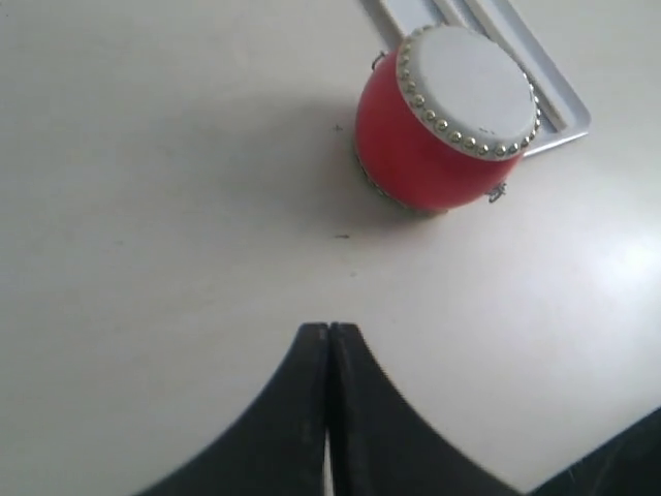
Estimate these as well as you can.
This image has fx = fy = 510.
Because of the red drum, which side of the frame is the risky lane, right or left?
right
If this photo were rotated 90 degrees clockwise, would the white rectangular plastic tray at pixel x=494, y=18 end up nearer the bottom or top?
bottom
